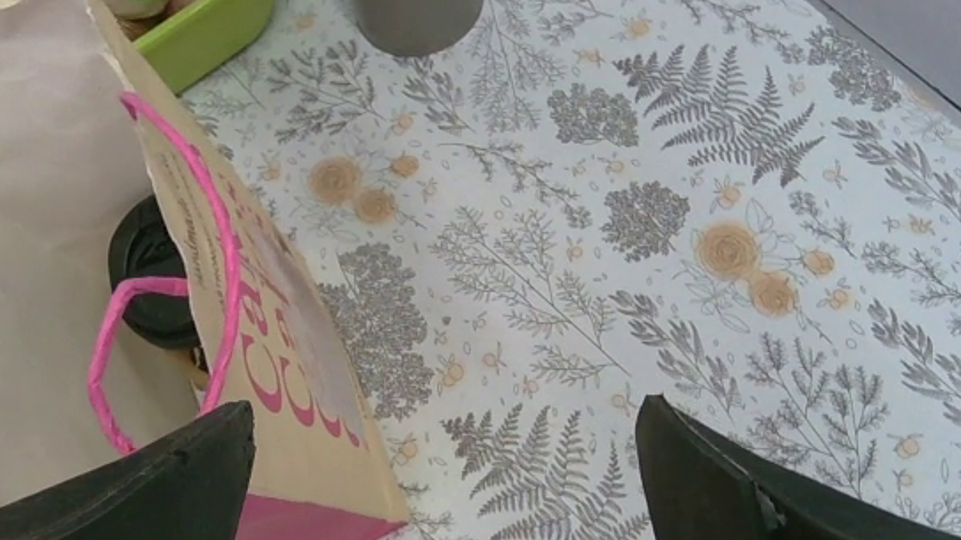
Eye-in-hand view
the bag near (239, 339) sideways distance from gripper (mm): left: 70
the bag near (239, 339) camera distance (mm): 233
